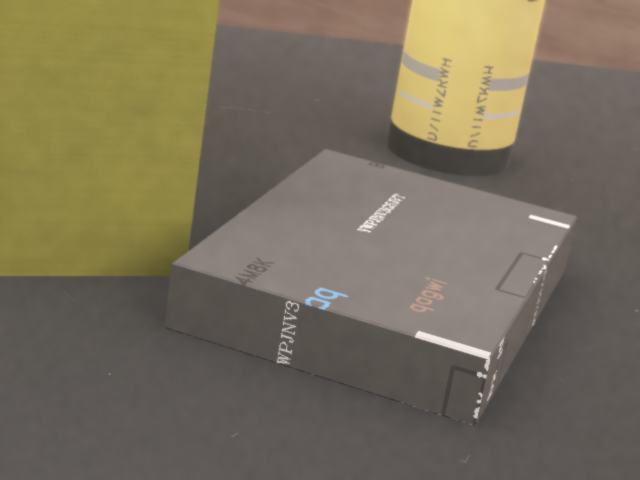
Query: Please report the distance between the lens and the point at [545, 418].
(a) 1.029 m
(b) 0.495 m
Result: (b)
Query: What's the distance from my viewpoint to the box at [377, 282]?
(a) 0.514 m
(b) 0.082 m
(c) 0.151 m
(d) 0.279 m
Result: (a)
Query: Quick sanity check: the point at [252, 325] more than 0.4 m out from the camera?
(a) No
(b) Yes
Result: (b)
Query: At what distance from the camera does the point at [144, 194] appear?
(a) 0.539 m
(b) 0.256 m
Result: (a)
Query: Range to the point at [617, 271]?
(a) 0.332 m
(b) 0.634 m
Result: (b)
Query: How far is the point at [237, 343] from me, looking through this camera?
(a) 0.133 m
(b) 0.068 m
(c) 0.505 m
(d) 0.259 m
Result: (c)
